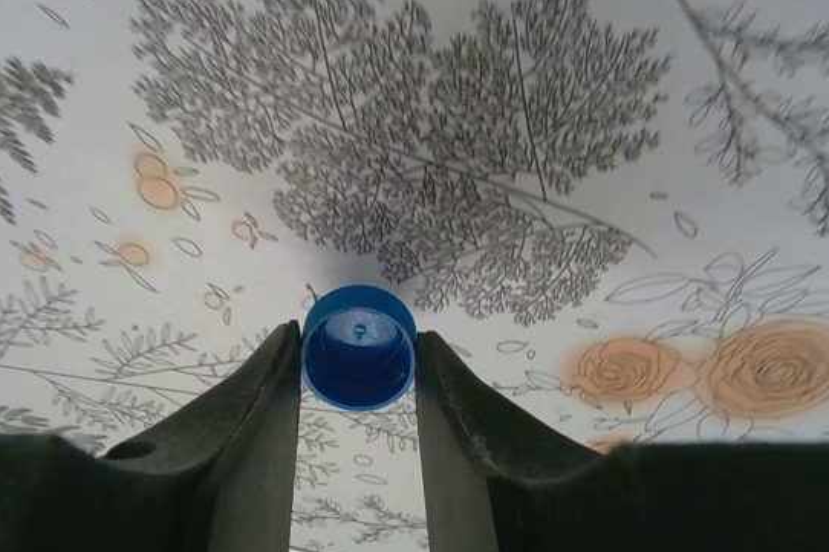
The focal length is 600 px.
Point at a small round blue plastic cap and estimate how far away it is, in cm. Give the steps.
Position in the image: (358, 329)
Opposite edges: (356, 410), (361, 285)
Span in pixels = sqrt((361 - 356)**2 + (410 - 285)**2) = 125 px
True span ~ 3.1 cm
Distance = focal length * true span / span in pixels = 600 * 3.1 / 125 = 14.9 cm
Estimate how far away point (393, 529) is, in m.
0.239
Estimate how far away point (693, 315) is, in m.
0.162
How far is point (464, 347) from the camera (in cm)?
17.9
